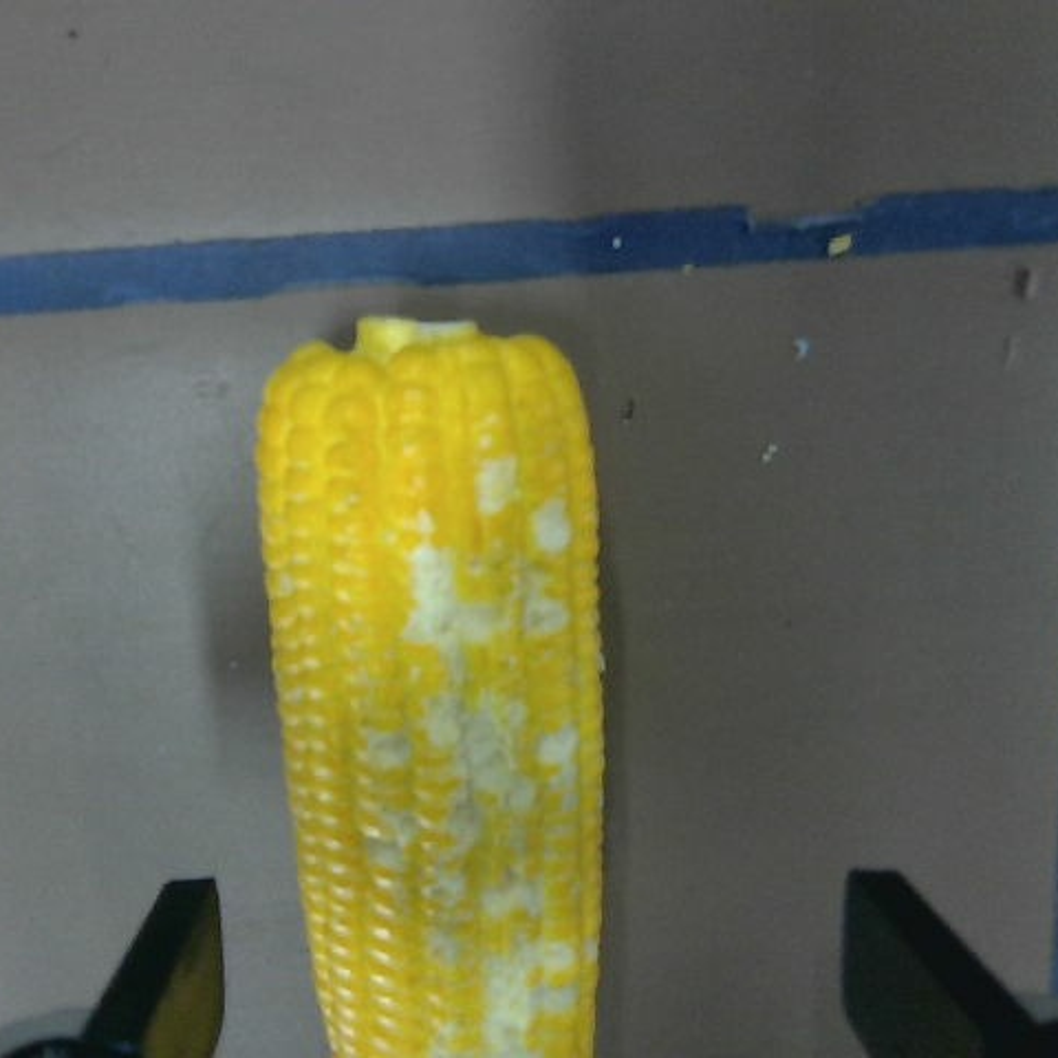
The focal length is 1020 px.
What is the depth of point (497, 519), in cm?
14.0
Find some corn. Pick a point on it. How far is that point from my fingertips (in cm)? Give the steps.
Where the fingertips would meet: pixel (523, 899), depth ≈ 16.0 cm
Corn: pixel (426, 474), depth ≈ 13.8 cm
Ahead = object depth - fingertip depth = 13.8 - 16.0 = -2.2 cm
Right of the fingertips ≈ -1.5 cm
Down from the fingertips ≈ -6.5 cm
Total distance = √(ahead² + right² + down²) = √((-2.2)² + (-1.5)² + (-6.5)²) = 7.0 cm
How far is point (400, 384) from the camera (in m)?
0.140
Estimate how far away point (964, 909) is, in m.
0.200
